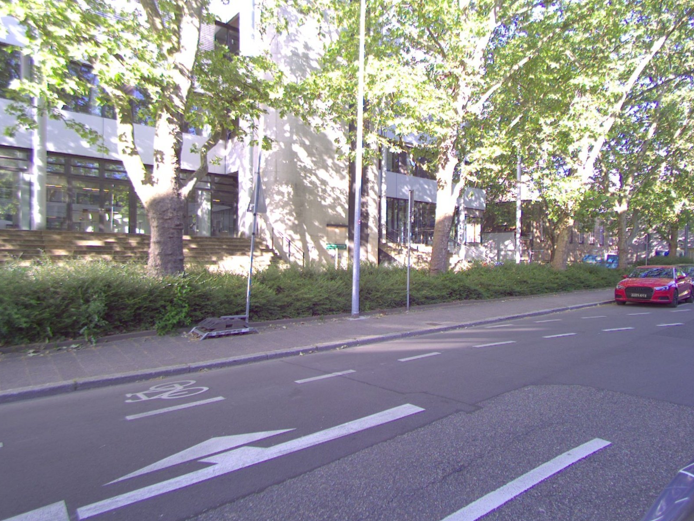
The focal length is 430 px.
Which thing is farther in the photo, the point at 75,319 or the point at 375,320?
the point at 375,320

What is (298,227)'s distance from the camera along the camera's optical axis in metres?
19.3

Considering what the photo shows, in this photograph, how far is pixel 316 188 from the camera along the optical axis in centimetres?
1988

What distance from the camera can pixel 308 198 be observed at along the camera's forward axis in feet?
64.3

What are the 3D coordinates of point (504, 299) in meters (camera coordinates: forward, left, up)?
(15.11, -5.49, -1.29)

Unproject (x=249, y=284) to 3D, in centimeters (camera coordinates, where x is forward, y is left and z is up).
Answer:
(957, 215, -51)

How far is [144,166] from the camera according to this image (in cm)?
871

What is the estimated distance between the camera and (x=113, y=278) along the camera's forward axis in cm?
751

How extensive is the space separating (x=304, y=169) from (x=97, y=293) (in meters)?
13.2

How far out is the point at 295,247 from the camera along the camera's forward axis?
1926 cm

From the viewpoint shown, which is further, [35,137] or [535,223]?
[535,223]

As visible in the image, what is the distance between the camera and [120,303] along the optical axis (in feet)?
24.4

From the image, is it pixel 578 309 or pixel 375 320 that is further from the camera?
pixel 578 309

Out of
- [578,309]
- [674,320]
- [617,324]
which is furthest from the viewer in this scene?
[578,309]

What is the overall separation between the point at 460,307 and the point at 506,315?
1440mm

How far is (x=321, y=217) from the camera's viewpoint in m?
20.1

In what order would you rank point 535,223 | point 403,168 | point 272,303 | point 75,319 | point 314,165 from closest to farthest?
point 75,319
point 272,303
point 314,165
point 403,168
point 535,223

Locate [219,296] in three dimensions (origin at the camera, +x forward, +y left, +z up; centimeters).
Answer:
(859, 252, -68)

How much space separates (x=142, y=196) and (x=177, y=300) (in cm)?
225

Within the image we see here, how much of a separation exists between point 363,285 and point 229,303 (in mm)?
4046

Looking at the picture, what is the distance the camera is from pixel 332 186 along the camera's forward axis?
20.4 metres

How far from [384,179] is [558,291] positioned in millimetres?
10608

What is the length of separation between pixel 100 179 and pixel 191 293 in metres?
13.6
